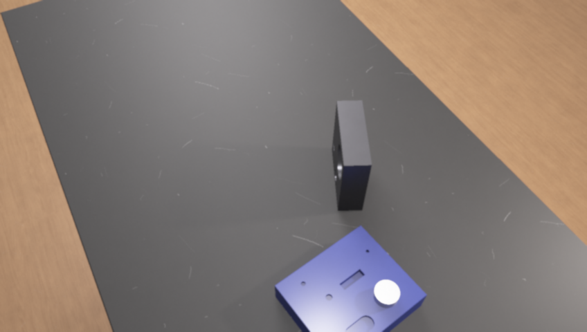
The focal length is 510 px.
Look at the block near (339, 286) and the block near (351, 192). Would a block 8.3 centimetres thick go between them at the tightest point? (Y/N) N
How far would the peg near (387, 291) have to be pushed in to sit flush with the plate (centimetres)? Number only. 1.4
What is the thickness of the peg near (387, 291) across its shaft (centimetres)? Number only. 3.1
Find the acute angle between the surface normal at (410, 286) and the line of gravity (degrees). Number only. 0
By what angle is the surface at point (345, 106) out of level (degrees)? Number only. 0
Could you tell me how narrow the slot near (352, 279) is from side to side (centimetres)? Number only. 1.0
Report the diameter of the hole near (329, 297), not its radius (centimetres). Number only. 0.9
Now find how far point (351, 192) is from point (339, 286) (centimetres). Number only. 13.6
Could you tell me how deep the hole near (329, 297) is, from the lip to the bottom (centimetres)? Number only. 0.5
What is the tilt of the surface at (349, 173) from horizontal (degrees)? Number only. 90
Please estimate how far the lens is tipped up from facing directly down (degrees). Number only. 36
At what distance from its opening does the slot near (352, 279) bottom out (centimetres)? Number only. 0.8
